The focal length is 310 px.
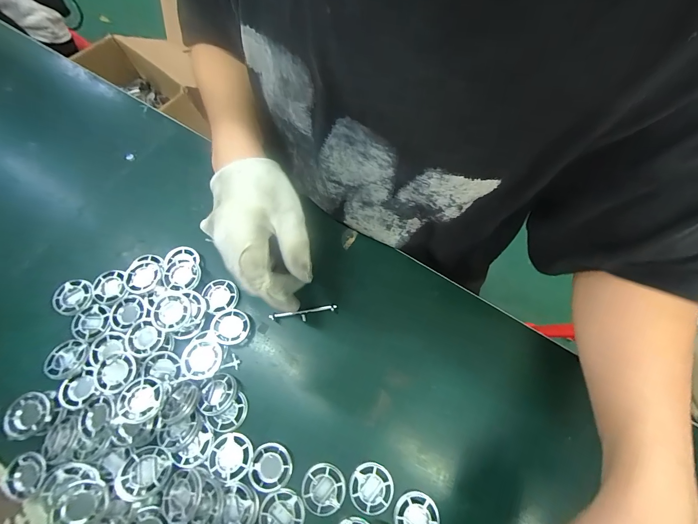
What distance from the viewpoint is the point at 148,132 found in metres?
0.442

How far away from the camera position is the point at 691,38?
13.5 centimetres

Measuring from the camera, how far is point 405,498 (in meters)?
0.282

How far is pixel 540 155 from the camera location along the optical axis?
210 millimetres

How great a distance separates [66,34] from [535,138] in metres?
1.171

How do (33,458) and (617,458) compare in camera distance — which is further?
(33,458)

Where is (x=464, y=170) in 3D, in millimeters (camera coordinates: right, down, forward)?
(86, -68, 233)

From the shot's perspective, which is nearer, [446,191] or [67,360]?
[446,191]

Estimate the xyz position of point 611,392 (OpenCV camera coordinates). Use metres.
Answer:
(0.209, 0.104, 0.249)

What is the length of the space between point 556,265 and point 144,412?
43.8 centimetres

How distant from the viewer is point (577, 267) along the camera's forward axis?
1.021ft

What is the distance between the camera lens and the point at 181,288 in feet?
1.123

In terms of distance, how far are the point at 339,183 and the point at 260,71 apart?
0.384 feet

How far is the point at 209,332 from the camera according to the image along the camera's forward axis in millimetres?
329

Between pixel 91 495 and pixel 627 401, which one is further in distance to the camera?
pixel 91 495

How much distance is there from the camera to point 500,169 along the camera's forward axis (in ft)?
0.749

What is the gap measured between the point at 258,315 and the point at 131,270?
148 mm

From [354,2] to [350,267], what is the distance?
9.65 inches

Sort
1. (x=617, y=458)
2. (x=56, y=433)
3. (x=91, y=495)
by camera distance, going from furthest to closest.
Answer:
(x=56, y=433), (x=91, y=495), (x=617, y=458)

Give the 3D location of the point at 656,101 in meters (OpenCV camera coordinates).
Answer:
(0.156, -0.081, 0.159)

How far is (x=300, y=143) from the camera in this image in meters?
0.316

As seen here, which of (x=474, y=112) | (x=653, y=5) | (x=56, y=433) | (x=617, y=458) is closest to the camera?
(x=653, y=5)

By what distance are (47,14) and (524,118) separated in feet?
3.635
